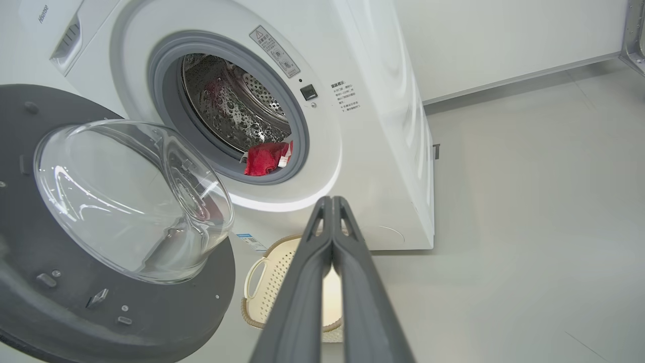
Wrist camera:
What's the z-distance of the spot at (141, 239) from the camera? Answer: 310 mm
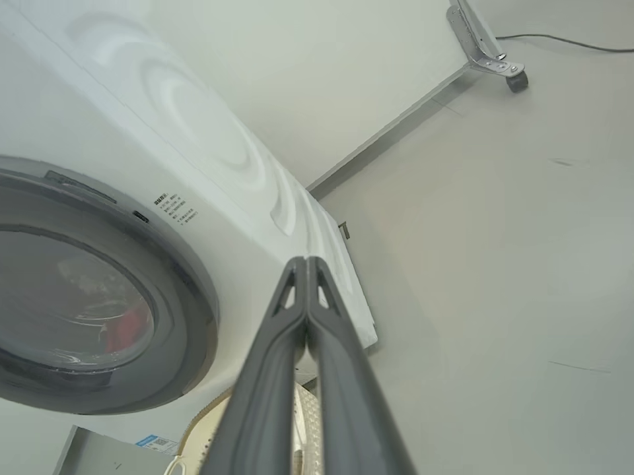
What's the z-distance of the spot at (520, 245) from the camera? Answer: 584 mm
